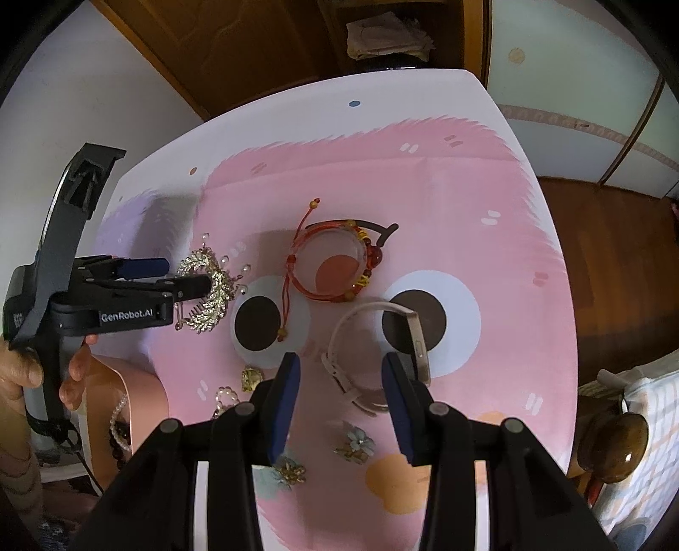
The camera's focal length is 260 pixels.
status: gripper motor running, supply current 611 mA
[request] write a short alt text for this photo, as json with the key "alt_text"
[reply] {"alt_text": "Black grippers over a pink cartoon-patterned tabletop scattered with bracelets and small jewelry"}
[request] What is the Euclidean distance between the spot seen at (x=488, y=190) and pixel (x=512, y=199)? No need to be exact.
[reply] distance from the spot seen at (x=488, y=190) to pixel (x=512, y=199) is roughly 2 cm
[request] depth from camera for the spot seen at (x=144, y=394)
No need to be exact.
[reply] The spot seen at (x=144, y=394) lies at roughly 17 cm from the camera.
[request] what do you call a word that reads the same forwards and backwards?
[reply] a palindrome
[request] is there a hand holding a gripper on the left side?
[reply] Yes, a hand is holding a black gripper on the left.
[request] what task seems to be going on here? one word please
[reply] tidying
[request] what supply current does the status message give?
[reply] The supply current is given as 611 mA.
